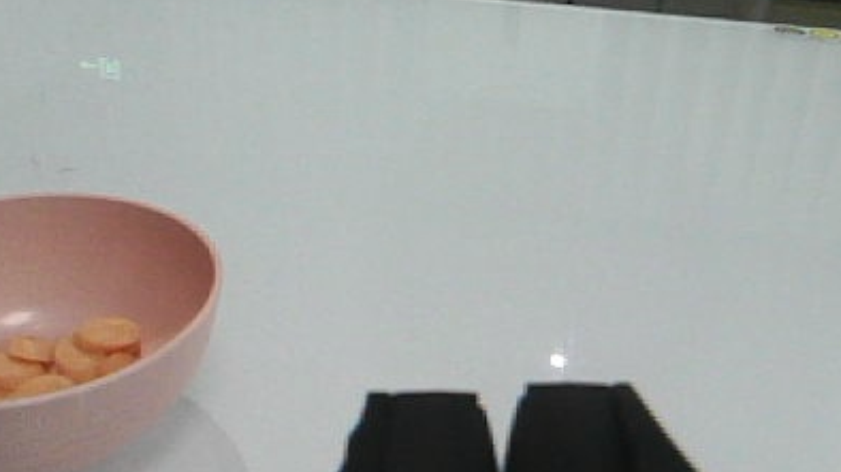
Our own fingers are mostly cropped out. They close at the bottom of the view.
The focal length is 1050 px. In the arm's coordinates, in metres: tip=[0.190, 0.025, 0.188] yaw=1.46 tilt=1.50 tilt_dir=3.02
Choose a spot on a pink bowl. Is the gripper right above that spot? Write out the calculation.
Pink bowl: pixel (35, 263)
Going straight down, the gripper lands at: (503, 469)
Offset right in the picture ≈ -0.174 m
Offset up in the picture ≈ 0.268 m
Picture right, in the arm's axes = (cos(yaw), sin(yaw)) = (cos(1.46), sin(1.46)) = (0.111, 0.994)
Picture up, in the arm's axes = (-sin(yaw), cos(yaw)) = (-0.994, 0.111)
Move = offset right × picture right + offset up × picture up = -0.174 × (0.111, 0.994) + 0.268 × (-0.994, 0.111) = (-0.286, -0.143) m
New position = tip + move = (0.190, 0.025) + (-0.286, -0.143) = (-0.096, -0.118) m
Distance to move = √((-0.286)² + (-0.143)²) = 0.320 m
Lined up (within 0.02 m)? 0.320 ≥ 0.02, so no
